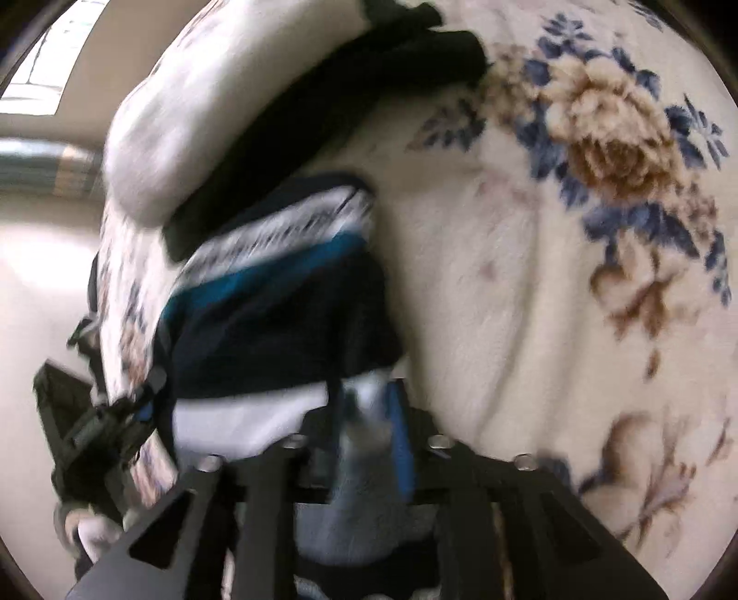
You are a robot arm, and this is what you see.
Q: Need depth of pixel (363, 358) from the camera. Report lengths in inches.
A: 5.2
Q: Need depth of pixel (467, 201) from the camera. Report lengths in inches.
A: 6.1
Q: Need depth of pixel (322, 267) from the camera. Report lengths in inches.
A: 5.9
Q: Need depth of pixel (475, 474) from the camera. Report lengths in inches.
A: 2.5
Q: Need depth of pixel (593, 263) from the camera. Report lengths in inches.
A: 4.6
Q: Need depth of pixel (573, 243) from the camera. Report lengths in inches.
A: 4.9
